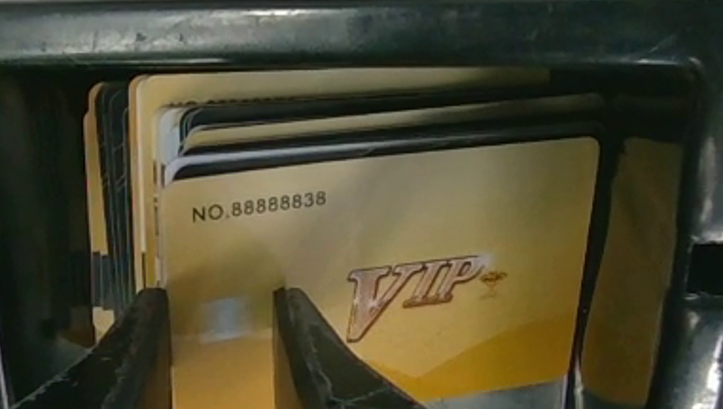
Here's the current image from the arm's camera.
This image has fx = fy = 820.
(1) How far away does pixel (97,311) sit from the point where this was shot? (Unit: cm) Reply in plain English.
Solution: Depth: 15.8 centimeters.
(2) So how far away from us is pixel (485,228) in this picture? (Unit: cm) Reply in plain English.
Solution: I'd say 15.0 centimeters.
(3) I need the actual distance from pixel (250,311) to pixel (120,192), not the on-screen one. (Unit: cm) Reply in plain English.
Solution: Best guess: 3.1 centimeters.
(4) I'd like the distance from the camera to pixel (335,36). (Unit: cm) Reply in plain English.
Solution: 11.8 centimeters from the camera.
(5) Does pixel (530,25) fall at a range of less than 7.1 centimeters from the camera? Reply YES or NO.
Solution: NO
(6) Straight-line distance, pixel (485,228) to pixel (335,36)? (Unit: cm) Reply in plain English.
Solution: Close to 4.9 centimeters.
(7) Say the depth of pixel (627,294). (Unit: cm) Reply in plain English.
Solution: Depth: 14.4 centimeters.
